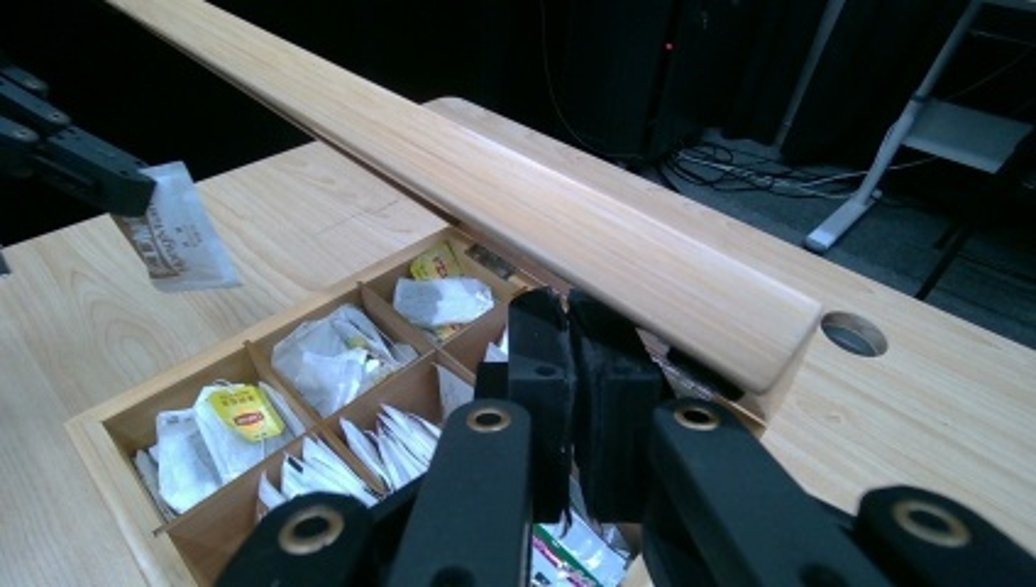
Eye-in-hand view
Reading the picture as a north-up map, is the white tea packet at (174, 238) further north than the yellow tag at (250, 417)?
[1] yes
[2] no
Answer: [1] yes
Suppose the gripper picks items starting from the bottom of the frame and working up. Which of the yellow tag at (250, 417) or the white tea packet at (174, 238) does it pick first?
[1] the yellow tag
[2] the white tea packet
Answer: [1] the yellow tag
